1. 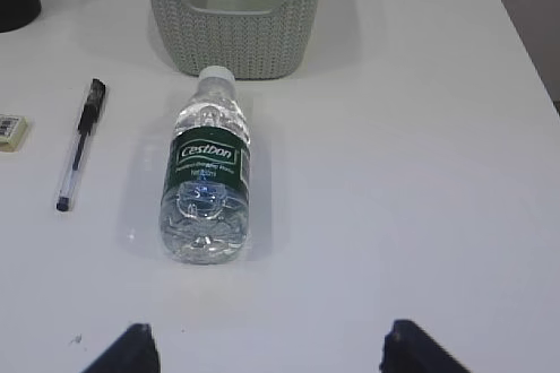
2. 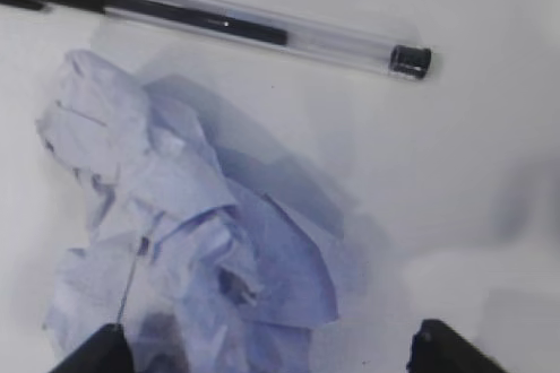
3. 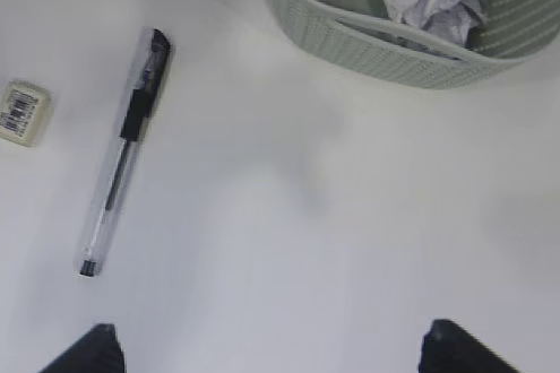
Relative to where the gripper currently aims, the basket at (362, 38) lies 4.9cm to the right and 4.2cm up.
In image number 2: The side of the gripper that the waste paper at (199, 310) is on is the left.
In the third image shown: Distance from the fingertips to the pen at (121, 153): 23.4cm.
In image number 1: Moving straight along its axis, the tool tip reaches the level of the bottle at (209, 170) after 25.4cm.
